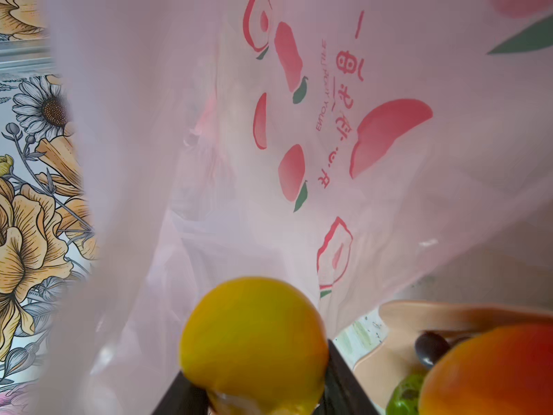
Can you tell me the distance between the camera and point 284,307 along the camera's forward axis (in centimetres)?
7.0

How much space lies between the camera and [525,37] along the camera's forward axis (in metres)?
0.106

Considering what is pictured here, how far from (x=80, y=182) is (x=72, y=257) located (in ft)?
0.513

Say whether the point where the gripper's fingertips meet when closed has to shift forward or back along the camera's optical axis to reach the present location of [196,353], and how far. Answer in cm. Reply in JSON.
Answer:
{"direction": "back", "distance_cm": 2.9}

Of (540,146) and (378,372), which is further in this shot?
(378,372)

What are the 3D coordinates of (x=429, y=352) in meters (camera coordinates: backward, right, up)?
(-0.129, 0.084, -0.075)

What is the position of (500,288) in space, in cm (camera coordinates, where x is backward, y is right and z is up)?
(-14.0, 13.0, -4.4)

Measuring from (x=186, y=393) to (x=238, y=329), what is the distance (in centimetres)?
2.1

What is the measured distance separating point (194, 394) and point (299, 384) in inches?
1.18

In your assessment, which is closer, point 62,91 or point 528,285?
point 528,285

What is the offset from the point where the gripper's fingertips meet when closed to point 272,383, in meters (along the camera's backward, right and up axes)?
(0.029, 0.005, 0.010)

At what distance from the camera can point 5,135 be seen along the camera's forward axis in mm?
441

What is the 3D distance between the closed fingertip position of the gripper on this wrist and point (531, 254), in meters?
0.143

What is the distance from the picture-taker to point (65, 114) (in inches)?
18.97

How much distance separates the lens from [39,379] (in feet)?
1.494

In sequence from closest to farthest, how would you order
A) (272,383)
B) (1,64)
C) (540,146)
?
(272,383)
(540,146)
(1,64)

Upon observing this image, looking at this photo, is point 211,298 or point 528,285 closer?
point 211,298

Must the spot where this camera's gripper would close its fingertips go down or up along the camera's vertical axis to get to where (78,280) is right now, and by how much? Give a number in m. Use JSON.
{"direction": "down", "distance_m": 0.098}

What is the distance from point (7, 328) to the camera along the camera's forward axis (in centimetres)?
44.0

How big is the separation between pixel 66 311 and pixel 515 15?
70.8cm

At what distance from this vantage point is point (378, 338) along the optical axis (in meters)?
0.252

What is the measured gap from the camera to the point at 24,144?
17.83 inches

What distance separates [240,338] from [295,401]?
23mm

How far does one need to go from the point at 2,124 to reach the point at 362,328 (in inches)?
28.38

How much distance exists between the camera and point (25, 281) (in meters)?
0.453

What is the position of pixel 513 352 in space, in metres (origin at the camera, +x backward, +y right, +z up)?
(-0.079, 0.079, -0.045)

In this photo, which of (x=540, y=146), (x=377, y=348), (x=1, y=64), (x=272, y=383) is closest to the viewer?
(x=272, y=383)
